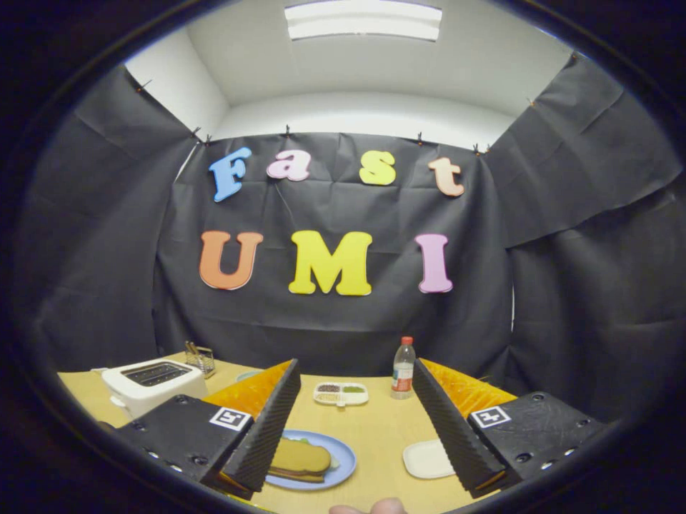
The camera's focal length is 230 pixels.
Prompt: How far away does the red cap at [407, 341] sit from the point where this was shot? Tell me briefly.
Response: Estimated at 59.0 centimetres.

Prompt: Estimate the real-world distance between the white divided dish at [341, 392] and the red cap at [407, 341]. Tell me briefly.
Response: About 27.9 centimetres.

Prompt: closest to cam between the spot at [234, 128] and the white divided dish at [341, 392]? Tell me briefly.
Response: The white divided dish at [341, 392] is nearer.

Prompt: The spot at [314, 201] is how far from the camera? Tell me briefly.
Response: 107.0 centimetres.

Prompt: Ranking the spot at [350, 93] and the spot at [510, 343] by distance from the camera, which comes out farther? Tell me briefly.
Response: The spot at [350, 93] is deeper.

